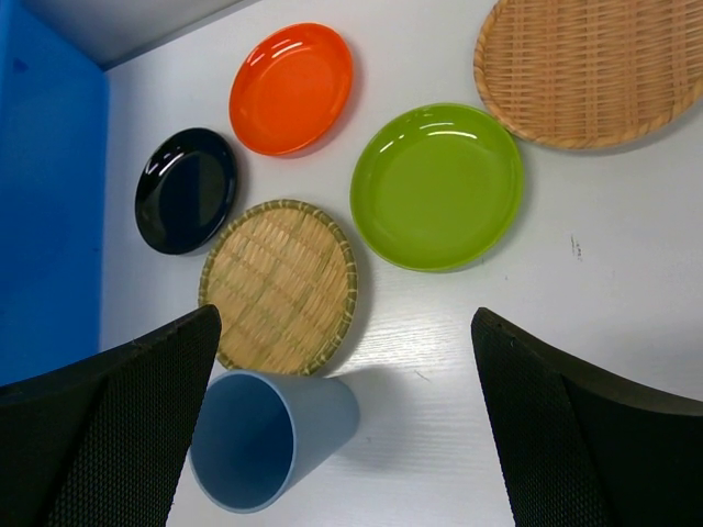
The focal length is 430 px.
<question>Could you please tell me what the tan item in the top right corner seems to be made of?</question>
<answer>It seems to be made of woven wicker or bamboo strips.</answer>
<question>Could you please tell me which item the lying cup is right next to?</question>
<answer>The cup is lying right next to the round tan mat with a greenish rim.</answer>
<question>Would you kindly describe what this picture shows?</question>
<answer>The picture shows orange, green and dark plates, two woven tan pieces and a blue cup on its side on a white surface, with two dark gripper fingers at the bottom and a blue object at the left.</answer>
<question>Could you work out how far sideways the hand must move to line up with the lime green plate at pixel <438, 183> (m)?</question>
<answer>right 0.072</answer>
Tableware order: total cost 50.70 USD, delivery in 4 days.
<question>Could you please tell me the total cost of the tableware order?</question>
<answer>The total cost of the tableware order is 50.70 USD.</answer>
